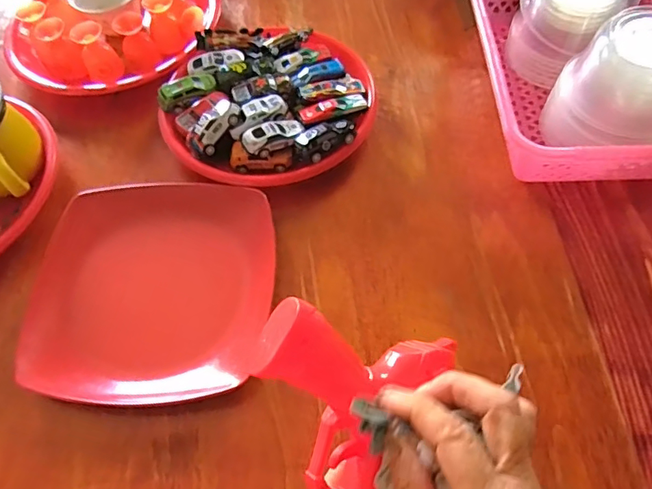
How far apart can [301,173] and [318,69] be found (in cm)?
13.0

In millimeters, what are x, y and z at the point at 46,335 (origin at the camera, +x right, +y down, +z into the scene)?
(-229, 74, 417)

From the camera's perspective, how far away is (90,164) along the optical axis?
1.765 feet

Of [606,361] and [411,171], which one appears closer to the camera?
[606,361]

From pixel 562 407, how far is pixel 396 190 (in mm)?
242

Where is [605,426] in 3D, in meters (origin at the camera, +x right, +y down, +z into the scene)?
(0.213, 0.139, 0.388)

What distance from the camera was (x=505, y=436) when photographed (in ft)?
0.777

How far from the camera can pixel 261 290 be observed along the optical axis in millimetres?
440

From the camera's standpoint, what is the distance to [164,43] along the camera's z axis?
607mm

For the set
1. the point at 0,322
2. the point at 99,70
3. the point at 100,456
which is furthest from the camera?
the point at 99,70

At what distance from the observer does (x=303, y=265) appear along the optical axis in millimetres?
468

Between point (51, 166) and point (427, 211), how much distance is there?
0.378m

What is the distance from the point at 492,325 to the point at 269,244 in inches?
8.10

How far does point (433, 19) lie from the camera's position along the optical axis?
2.108 ft

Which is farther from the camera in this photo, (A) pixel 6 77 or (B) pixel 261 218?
(A) pixel 6 77

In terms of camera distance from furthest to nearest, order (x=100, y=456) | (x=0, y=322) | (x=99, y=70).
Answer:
(x=99, y=70)
(x=0, y=322)
(x=100, y=456)

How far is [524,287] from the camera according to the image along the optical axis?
17.63 inches

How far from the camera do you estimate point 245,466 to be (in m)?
0.381

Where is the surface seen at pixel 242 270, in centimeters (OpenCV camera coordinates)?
(-7.3, 2.3, 44.9)

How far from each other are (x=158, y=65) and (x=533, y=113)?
43.2 cm

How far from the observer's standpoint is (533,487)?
230 millimetres

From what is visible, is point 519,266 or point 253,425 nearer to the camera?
point 253,425

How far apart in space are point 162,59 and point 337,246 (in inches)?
13.09
